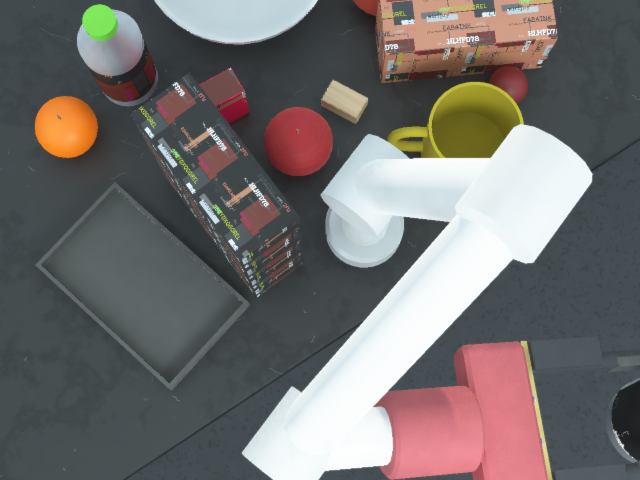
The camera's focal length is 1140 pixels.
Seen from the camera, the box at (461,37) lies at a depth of 1100 mm.
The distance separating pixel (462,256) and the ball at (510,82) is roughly 458 mm.
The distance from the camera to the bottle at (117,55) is 1059 mm.
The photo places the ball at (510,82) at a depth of 1141 mm.
